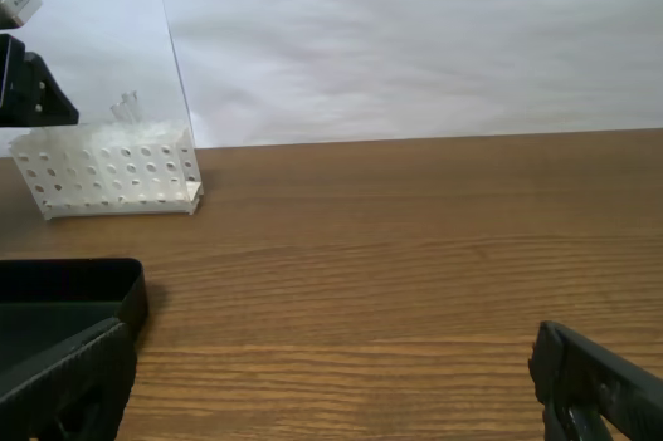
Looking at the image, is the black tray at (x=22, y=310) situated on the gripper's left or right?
Left

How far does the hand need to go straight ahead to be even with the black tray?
About 19.3 centimeters

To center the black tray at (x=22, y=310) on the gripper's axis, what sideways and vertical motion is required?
26.9 centimeters left and 16.2 centimeters down

